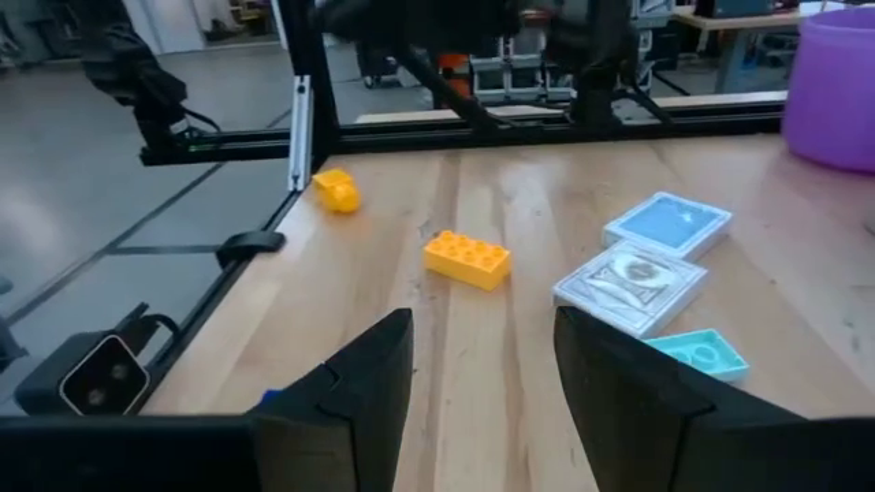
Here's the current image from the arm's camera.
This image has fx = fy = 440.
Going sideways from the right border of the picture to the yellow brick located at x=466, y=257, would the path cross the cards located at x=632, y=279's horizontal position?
yes
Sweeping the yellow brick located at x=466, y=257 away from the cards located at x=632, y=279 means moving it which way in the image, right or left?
left
